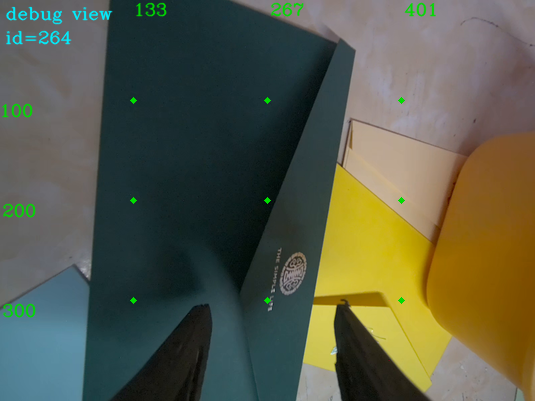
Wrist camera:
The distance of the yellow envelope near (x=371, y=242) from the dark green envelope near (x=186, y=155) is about 0.123 m.
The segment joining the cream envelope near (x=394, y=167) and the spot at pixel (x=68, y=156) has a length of 0.169 m.
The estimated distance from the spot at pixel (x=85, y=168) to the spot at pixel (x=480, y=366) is 0.376 m.
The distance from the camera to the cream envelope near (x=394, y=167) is 0.144 m.
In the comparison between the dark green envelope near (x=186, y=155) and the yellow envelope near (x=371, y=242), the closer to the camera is the dark green envelope.
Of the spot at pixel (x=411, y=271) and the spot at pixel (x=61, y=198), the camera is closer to the spot at pixel (x=61, y=198).
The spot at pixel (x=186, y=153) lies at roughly 0.096 m from the camera.
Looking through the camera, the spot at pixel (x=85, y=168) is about 0.087 m away.
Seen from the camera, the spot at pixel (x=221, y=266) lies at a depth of 0.111 m.
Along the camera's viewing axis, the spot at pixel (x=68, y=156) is 0.084 m out.
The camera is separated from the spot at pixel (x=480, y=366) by 0.242 m.
